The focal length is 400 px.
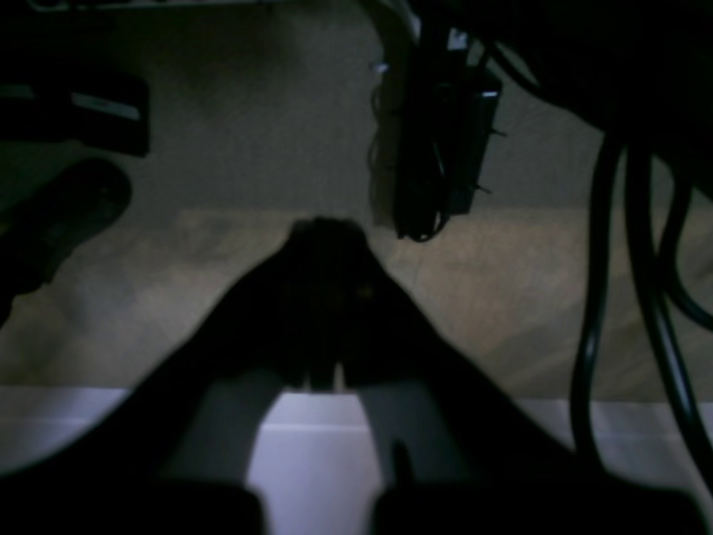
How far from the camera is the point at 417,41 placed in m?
0.534

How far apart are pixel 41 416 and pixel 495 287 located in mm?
1205

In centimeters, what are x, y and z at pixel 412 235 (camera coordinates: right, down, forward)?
(9.5, -5.5, 71.7)

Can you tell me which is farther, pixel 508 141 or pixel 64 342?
pixel 64 342

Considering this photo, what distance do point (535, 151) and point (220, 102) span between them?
1.700ft

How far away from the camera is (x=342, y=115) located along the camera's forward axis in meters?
0.632

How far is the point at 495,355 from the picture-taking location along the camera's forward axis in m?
1.049

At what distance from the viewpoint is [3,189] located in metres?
0.683

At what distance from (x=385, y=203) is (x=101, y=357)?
831 mm

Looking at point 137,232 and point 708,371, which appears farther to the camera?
point 708,371

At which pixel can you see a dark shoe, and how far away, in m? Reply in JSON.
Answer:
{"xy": [71, 201], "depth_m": 0.634}

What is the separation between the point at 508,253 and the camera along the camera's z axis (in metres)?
0.841

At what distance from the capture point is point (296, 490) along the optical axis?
968 millimetres

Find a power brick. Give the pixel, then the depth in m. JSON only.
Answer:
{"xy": [443, 142], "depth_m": 0.603}

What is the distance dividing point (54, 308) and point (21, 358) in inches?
10.12

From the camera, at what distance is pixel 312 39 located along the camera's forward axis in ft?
1.839

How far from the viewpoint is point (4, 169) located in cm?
66.1

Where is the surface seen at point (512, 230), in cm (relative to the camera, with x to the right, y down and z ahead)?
(29.5, -7.0, 80.6)

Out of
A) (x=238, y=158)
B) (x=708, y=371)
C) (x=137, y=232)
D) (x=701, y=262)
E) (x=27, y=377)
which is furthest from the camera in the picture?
(x=708, y=371)
